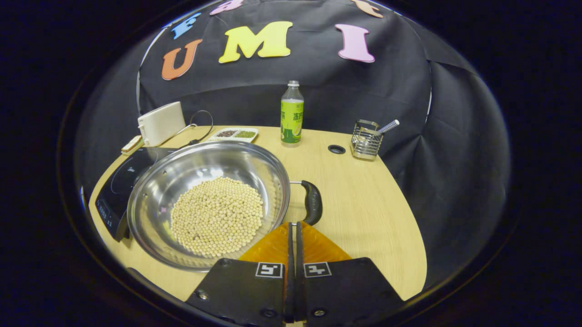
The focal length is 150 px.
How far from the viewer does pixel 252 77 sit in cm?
54.8

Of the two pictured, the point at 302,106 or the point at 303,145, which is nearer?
the point at 302,106

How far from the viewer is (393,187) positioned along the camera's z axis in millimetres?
292

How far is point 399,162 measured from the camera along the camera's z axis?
0.71m

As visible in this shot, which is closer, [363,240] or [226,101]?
[363,240]

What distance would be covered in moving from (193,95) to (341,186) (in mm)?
874

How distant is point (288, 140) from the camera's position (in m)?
0.42

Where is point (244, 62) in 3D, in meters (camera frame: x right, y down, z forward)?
(-0.225, -0.569, 0.502)

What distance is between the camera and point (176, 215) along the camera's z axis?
7.15 inches

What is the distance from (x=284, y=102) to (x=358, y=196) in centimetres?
31.9

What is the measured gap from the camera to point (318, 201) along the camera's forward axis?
16.6 cm

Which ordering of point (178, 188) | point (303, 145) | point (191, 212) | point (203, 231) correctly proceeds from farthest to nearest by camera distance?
point (303, 145) > point (178, 188) > point (191, 212) > point (203, 231)

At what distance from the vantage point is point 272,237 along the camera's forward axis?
4.31 inches

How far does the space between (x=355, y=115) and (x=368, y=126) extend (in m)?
0.24

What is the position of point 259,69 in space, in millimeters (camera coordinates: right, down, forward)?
(-148, -514, 524)

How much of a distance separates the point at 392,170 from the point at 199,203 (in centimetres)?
95.1

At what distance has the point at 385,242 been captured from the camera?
0.17 m

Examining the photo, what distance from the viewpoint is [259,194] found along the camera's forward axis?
246 millimetres

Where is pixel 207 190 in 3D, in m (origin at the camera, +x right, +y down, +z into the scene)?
(-0.162, 0.049, 0.244)

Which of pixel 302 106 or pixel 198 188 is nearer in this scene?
pixel 198 188

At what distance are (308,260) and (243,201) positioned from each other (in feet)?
0.59

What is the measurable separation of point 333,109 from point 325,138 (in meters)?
0.23

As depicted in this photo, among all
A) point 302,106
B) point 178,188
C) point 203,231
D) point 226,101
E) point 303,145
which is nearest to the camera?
point 203,231
